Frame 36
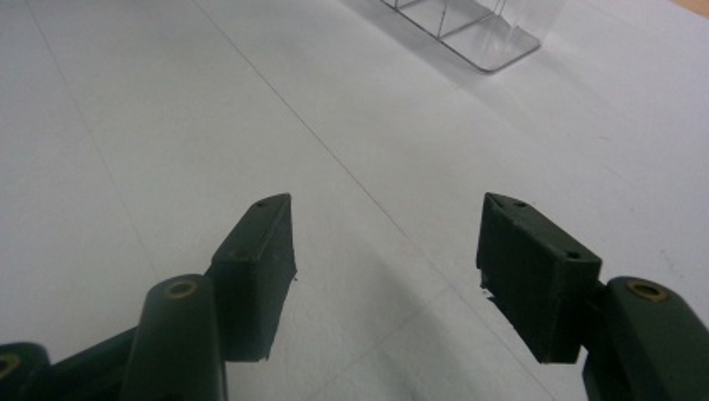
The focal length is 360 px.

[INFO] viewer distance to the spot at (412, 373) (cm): 12.8
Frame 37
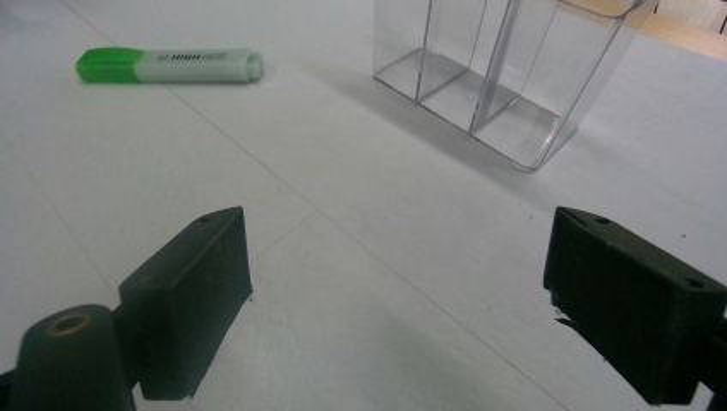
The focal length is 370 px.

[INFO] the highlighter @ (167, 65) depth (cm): 24.5
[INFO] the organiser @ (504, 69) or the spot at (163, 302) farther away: organiser @ (504, 69)
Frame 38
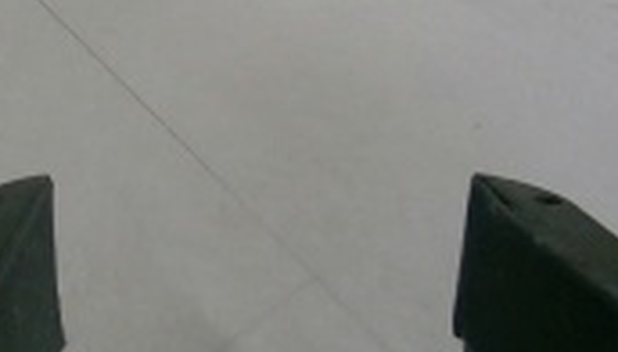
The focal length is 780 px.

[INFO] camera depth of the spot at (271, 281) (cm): 16.4
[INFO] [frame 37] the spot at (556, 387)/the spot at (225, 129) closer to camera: spot at (556, 387)
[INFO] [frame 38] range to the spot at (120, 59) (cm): 19.3
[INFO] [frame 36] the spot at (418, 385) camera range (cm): 12.5
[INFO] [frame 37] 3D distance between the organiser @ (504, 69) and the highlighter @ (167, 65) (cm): 21.0
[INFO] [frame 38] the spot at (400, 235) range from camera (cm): 17.6
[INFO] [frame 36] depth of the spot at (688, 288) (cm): 15.0
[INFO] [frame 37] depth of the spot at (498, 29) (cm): 17.4
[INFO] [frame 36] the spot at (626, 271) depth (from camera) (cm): 15.2
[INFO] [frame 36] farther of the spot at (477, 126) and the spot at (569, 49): spot at (569, 49)
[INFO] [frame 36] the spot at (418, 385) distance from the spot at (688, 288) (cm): 12.1
